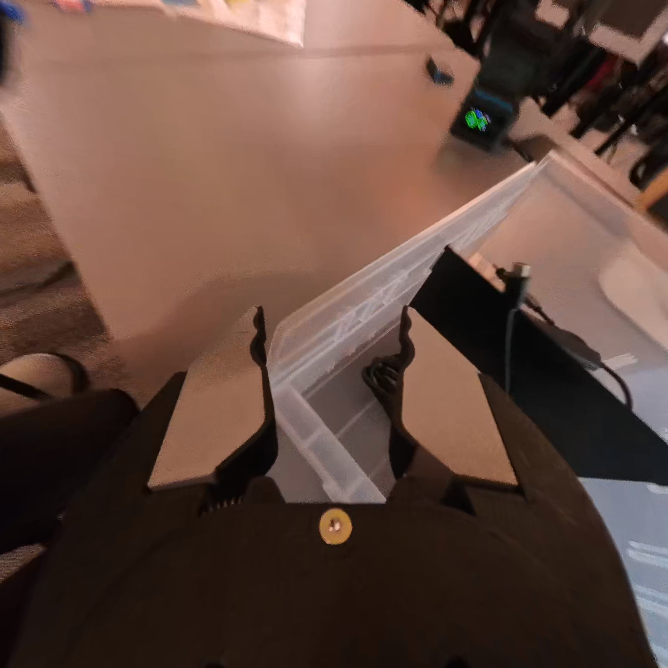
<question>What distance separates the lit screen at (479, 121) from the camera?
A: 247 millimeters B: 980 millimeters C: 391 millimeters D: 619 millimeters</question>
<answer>C</answer>
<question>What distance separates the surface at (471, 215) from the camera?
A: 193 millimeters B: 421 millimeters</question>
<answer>A</answer>
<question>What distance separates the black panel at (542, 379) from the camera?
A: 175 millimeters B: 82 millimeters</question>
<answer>A</answer>
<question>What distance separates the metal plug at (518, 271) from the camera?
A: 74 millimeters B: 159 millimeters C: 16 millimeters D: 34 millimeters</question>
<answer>B</answer>
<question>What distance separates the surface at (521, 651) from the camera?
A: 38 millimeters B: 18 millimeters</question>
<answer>A</answer>
